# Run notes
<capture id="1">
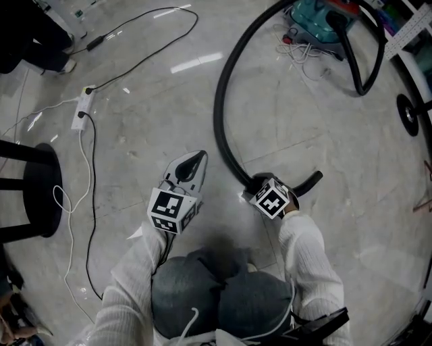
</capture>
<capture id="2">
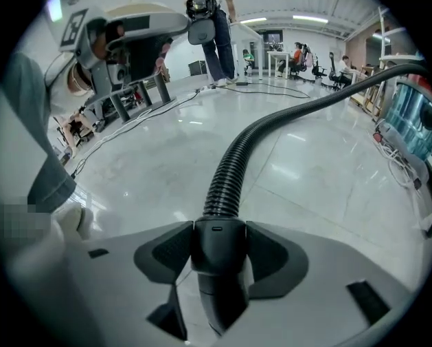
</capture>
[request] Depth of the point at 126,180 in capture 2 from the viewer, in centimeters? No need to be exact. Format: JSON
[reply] {"estimate_cm": 21}
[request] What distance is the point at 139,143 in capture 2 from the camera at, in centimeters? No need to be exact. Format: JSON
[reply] {"estimate_cm": 32}
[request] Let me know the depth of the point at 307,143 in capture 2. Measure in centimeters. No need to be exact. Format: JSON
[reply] {"estimate_cm": 20}
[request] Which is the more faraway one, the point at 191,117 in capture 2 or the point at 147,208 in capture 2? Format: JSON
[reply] {"estimate": "point at 191,117 in capture 2"}
